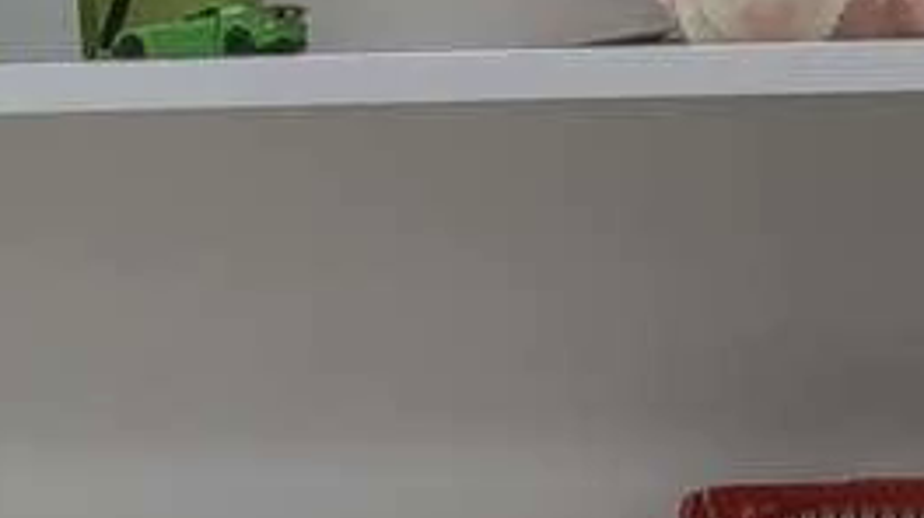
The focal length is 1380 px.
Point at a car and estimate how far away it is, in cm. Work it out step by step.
Pixel: (239, 29)
Opposite edges: (116, 37), (304, 26)
Size in pixels = √((304 − 116)² + (37 − 26)²) = 188 px
Actual size ≈ 7.4 cm
Depth = focal length × actual size / size in pixels = 1380 × 7.4 / 188 = 54.3 cm
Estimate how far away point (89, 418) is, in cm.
78.4
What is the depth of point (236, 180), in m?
0.76
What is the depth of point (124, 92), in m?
0.51
